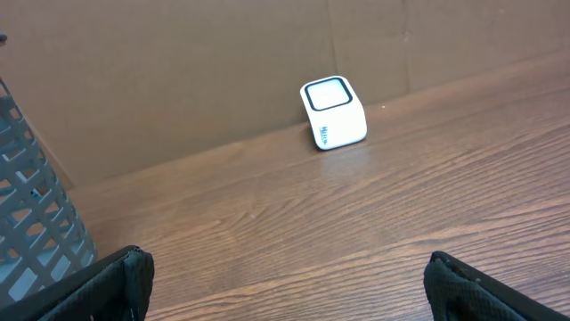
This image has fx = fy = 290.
Tell me how far into the scene the grey plastic lattice basket at x=46, y=243 sits, measured from the camera. Answer in cm. Round it.
Answer:
about 28 cm
How big is the sideways gap from the hand to the grey plastic lattice basket at x=46, y=243, and which way? Answer in cm. Round it.
Answer:
left by 23 cm
